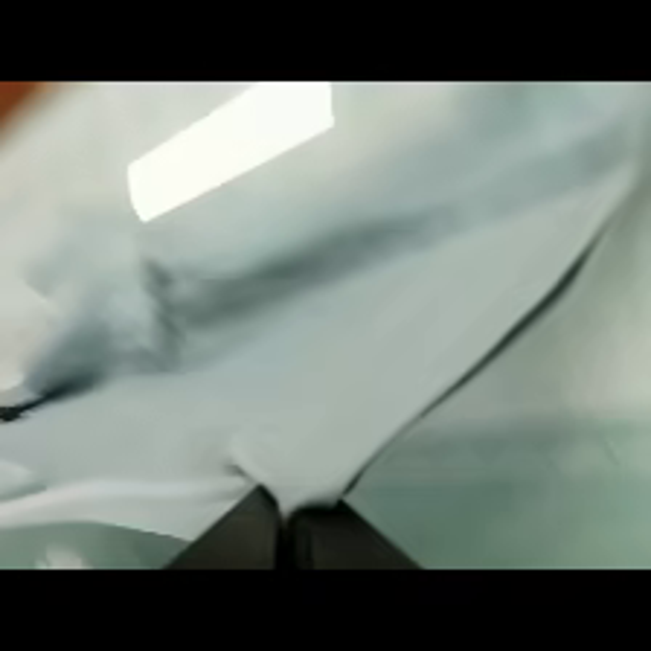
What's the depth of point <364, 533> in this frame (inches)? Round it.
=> 6
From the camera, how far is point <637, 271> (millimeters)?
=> 323
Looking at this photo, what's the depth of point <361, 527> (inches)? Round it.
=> 6
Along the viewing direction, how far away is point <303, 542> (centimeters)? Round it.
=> 17
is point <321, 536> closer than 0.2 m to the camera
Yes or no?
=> yes
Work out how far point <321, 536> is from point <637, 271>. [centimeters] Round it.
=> 25
